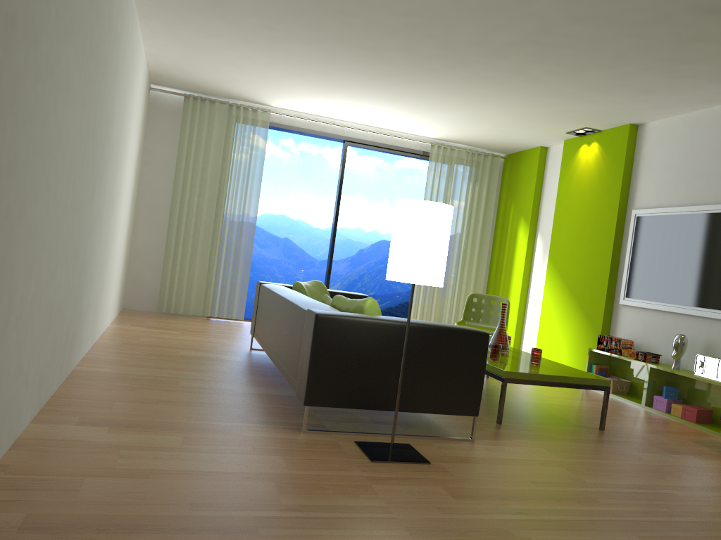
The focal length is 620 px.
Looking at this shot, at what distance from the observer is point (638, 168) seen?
6156 millimetres

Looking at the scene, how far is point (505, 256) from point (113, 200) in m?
5.07

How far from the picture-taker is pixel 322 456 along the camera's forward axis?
2886mm

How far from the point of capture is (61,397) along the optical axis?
3.29m

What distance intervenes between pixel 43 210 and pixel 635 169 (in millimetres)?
5484

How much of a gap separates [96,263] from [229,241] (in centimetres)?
314

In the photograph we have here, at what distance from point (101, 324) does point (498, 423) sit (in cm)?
338

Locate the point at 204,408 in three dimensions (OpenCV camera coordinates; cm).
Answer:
(-86, 77, 345)

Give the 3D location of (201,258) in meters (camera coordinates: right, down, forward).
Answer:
(-1.89, -0.14, 7.41)

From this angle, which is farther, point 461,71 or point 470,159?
point 470,159

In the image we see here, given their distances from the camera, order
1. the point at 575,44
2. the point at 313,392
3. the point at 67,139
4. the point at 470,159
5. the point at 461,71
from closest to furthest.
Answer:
the point at 67,139 < the point at 313,392 < the point at 575,44 < the point at 461,71 < the point at 470,159

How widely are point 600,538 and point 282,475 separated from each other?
4.12ft

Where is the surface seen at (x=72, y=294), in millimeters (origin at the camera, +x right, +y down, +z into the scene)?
(-1639, 138, 3558)

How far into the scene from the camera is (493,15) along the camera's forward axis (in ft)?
13.4

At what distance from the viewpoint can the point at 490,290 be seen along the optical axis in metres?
8.51

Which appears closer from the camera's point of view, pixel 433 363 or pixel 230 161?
pixel 433 363

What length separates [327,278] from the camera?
26.3 feet

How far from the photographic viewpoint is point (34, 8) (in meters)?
2.02

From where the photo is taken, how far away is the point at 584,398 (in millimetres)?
5407

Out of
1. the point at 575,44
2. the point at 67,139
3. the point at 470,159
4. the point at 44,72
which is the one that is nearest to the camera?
the point at 44,72

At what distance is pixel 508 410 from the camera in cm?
446

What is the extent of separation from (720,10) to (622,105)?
2.05 meters

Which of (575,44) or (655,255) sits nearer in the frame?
(575,44)
